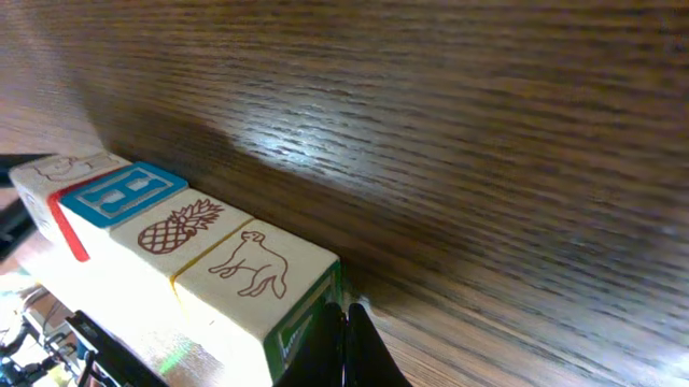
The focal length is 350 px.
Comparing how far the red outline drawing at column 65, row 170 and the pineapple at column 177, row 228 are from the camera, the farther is the red outline drawing.
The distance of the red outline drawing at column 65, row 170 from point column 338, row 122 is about twelve centimetres.
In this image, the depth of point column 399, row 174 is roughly seven centimetres.
